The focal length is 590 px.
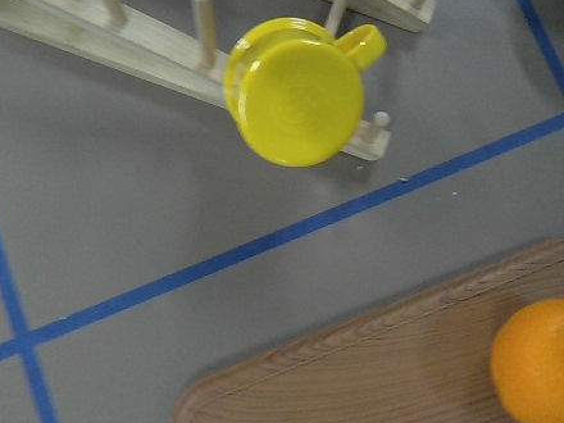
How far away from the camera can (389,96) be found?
41.3cm

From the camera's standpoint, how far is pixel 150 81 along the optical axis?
401 mm

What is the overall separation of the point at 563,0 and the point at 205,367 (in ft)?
1.189

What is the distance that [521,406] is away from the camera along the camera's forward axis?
0.338 meters

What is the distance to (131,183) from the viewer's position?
392 mm

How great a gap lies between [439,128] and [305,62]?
0.153 metres

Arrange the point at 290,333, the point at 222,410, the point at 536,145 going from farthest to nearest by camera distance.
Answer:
1. the point at 536,145
2. the point at 290,333
3. the point at 222,410

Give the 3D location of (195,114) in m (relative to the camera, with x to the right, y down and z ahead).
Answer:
(-0.059, -0.066, 0.402)

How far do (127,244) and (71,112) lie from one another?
0.097m

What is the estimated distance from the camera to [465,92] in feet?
1.370

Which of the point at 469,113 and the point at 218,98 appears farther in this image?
the point at 469,113

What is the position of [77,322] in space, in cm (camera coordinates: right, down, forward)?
(-12.9, 7.0, 37.6)

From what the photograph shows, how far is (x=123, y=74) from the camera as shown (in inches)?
15.85

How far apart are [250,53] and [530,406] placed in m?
0.250

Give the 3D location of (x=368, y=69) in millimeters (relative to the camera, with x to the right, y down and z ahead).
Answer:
(61, -99, 416)

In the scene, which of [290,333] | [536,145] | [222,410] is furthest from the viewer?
[536,145]

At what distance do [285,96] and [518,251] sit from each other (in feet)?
0.674

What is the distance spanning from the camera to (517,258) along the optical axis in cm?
39.0

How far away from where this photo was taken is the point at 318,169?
0.402m

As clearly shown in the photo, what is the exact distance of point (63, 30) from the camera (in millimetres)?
393

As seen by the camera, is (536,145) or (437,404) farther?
(536,145)

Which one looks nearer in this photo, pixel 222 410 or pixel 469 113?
pixel 222 410

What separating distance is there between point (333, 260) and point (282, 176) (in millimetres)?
66
